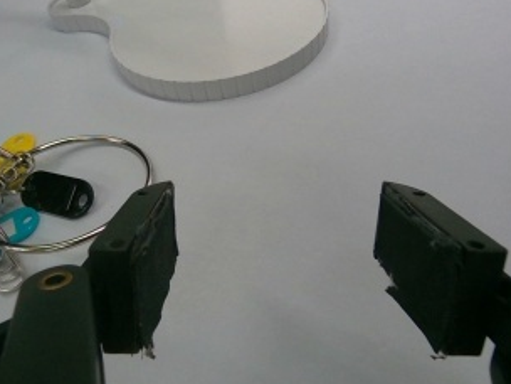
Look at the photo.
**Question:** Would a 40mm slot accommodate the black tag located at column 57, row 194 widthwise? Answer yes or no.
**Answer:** yes

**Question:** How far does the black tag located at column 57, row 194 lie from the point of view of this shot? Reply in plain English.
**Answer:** The black tag located at column 57, row 194 appears at a camera distance of 0.195m.

